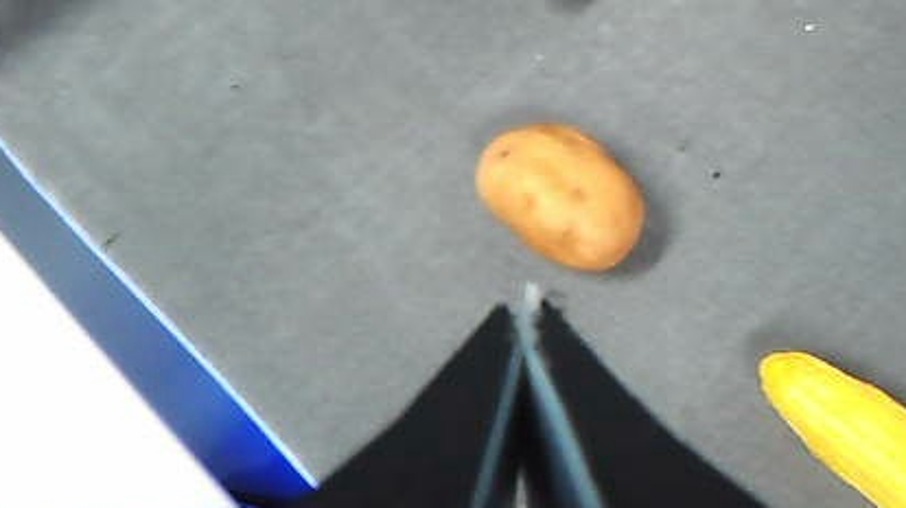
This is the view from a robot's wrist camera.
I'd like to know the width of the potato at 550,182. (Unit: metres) 0.061
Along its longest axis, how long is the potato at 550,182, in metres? 0.087
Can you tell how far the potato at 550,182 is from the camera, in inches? 18.9
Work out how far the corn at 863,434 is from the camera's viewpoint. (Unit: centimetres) 42.8
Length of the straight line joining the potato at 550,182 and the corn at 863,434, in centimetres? 17.9
